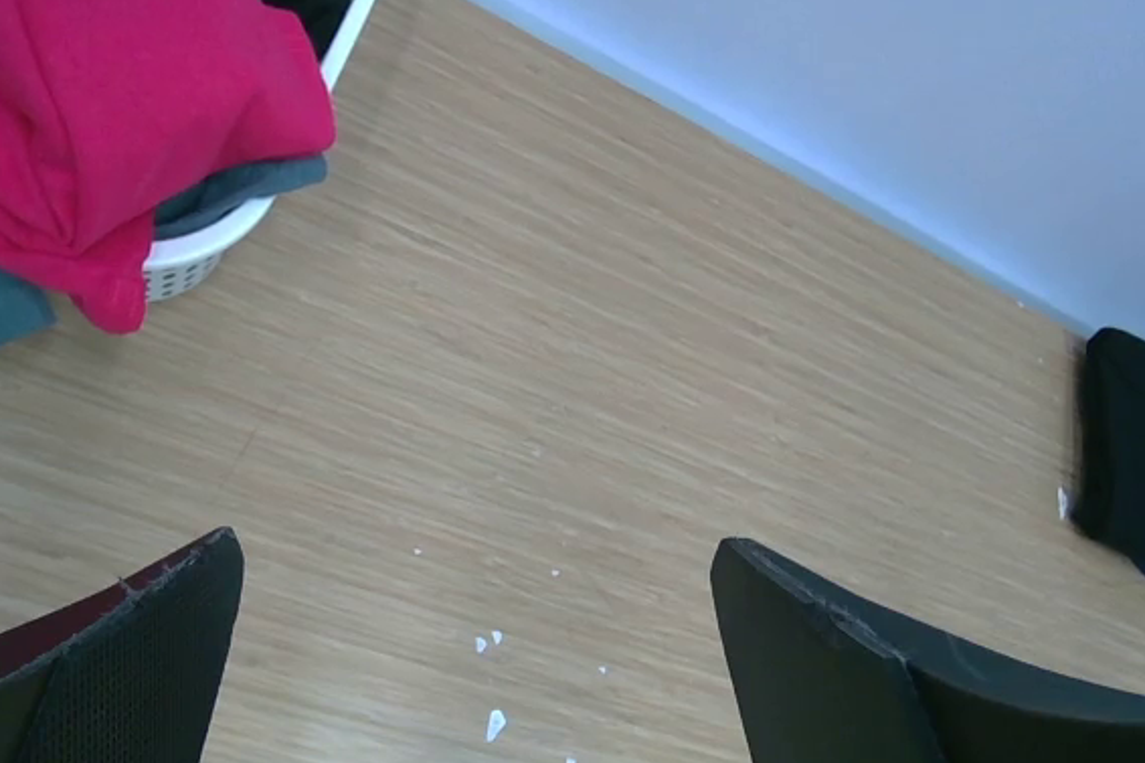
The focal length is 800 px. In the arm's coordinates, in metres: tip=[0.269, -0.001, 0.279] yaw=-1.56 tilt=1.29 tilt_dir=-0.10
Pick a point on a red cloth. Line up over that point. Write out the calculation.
Red cloth: at (39, 102)
Spot straight below the gripper: (283, 690)
Offset right in the image ≈ -0.118 m
Offset up in the image ≈ 0.165 m
Image right, in the arm's axes = (cos(yaw), sin(yaw)) = (cos(-1.56), sin(-1.56)) = (0.011, -1.000)
Image up, in the arm's axes = (-sin(yaw), cos(yaw)) = (1.000, 0.011)
Move = offset right * image right + offset up * image up = -0.118 * (0.011, -1.000) + 0.165 * (1.000, 0.011) = (0.164, 0.120) m
Target = tip + move = (0.269, -0.001) + (0.164, 0.120) = (0.433, 0.119) m
Length of the move = sqrt(0.164^2 + 0.120^2) = 0.203 m
Lined up before moving (within 0.02 m)? 0.203 >= 0.02, so no
